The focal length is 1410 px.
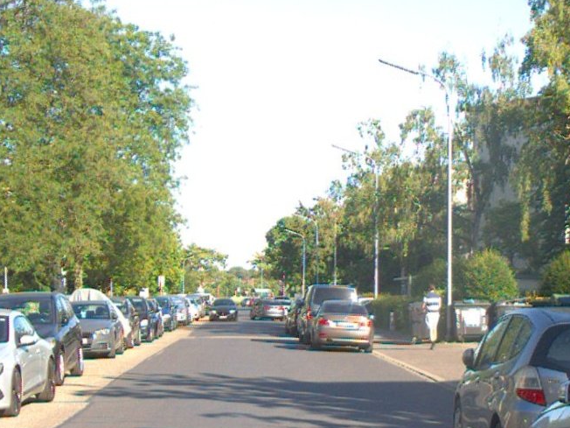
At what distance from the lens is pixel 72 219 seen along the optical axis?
7089cm

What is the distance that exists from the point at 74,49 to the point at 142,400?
143 ft

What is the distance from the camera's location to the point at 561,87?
4703 cm

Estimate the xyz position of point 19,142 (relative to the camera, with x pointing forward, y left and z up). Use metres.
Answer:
(62.13, 11.65, 3.00)

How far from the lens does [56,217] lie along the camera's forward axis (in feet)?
198

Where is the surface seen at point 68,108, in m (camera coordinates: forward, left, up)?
(66.66, 10.18, 4.73)

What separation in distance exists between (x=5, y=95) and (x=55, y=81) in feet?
8.25

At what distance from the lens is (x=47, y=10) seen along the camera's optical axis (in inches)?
2468

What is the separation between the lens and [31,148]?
64054 mm

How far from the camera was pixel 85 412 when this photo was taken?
19.0m

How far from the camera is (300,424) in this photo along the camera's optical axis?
17.6m

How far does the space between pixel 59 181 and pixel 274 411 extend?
158 feet

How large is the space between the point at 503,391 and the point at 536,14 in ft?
138

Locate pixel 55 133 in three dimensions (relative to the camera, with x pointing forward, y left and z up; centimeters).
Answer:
(6527, 1060, 352)

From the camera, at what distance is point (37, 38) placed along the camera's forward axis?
63.1 metres

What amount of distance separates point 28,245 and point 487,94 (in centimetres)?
2368

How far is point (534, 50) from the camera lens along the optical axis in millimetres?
46193
